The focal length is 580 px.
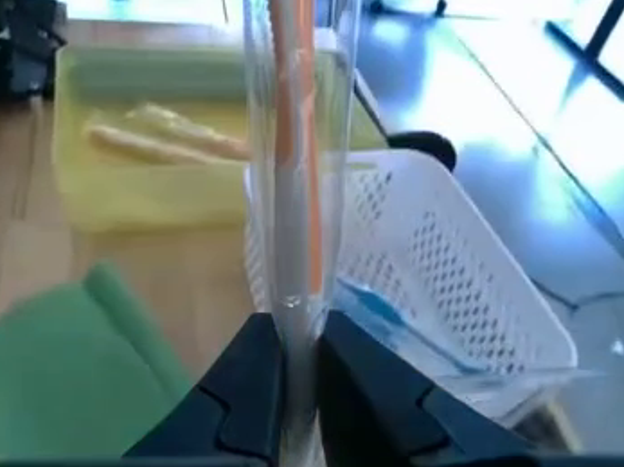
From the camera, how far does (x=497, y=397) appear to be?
0.288 m

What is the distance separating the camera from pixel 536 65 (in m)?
2.907

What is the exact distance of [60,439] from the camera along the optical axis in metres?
0.303

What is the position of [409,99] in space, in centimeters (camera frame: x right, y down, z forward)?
(39.2, -55.4, 246.8)

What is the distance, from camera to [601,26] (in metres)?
3.005

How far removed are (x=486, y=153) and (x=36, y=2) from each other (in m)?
1.914

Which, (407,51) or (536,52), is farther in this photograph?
(536,52)

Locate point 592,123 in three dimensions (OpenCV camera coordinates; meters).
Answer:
(1.159, -0.463, 2.566)

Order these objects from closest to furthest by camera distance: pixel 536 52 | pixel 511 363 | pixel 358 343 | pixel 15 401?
pixel 358 343 < pixel 15 401 < pixel 511 363 < pixel 536 52

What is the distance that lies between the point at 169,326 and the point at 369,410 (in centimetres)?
32.7

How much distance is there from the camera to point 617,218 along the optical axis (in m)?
2.084

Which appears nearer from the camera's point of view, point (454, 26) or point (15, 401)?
point (15, 401)

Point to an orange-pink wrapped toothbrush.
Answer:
[285,126]

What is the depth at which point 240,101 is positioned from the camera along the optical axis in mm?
584

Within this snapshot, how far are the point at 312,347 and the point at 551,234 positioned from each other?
2019mm

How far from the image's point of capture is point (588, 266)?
187.3 cm

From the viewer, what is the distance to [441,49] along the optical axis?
2.867 m

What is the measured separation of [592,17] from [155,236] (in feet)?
11.833
